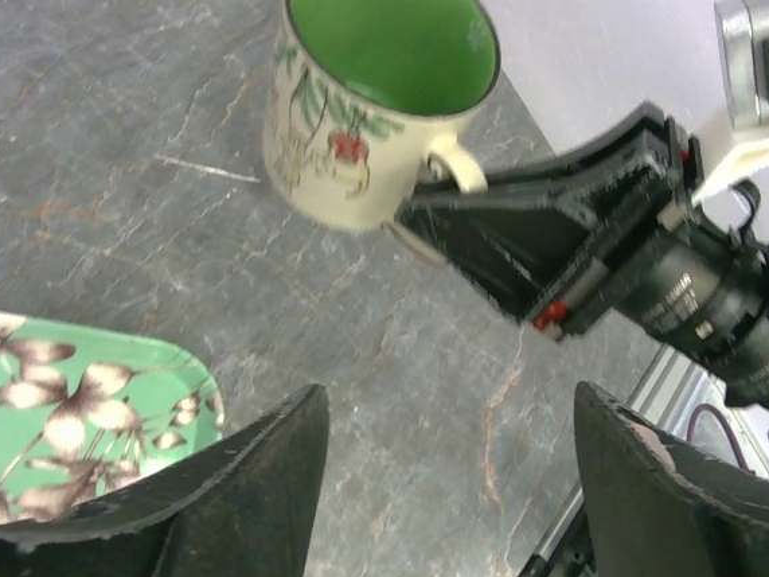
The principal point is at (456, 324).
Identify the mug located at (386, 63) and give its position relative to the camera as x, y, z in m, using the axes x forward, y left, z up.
(0.317, 0.039, 0.143)
